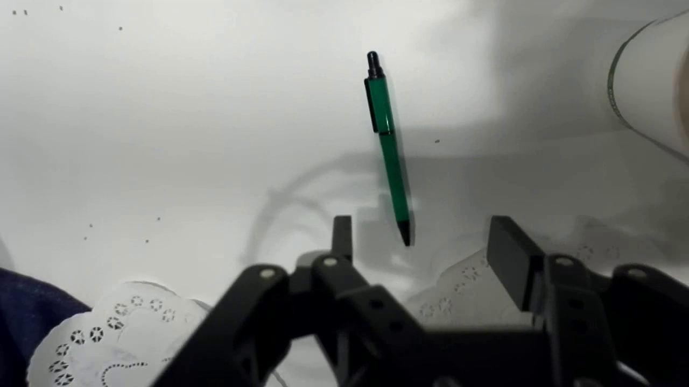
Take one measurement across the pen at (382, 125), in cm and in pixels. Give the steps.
True size ~ 13.8 cm
Endpoints: (369, 52), (405, 245)
Size in pixels = sqrt((405 - 369)**2 + (245 - 52)**2) = 196 px
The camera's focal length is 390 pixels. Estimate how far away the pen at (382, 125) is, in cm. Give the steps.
Distance from the camera = focal length * true size / size in pixels = 390 * 13.8 / 196 = 27.5 cm
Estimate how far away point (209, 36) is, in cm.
27.5
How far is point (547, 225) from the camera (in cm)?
27.4
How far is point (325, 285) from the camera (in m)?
0.112
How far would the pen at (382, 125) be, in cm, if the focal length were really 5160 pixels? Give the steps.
Distance from the camera = focal length * true size / size in pixels = 5160 * 13.8 / 196 = 363.3 cm
